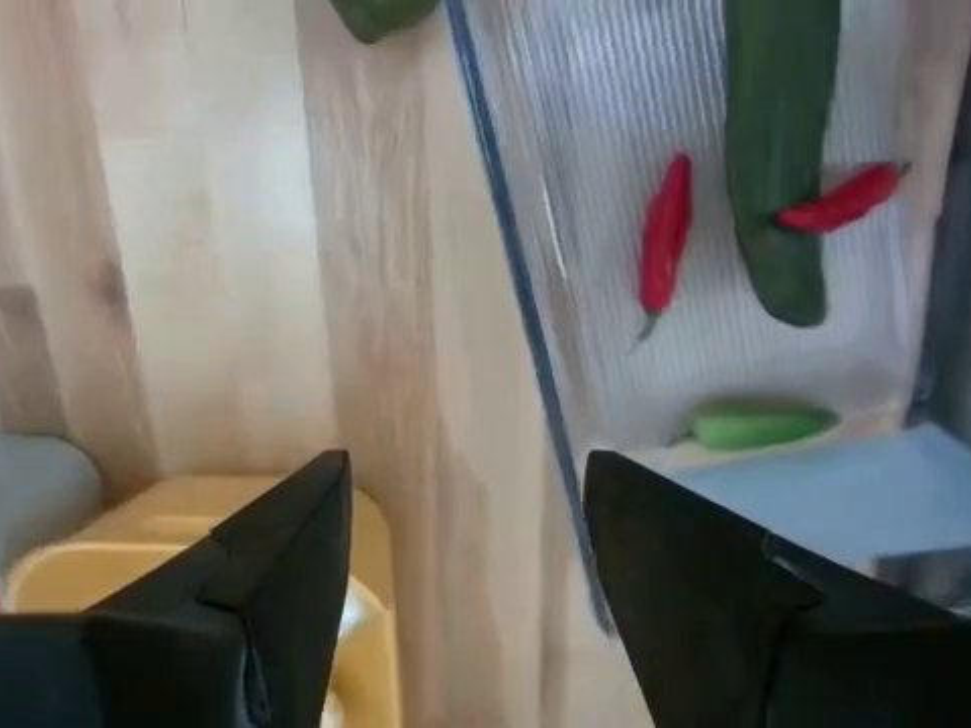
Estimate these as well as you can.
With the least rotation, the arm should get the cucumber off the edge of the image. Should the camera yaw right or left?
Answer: left
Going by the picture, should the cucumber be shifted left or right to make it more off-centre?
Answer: right
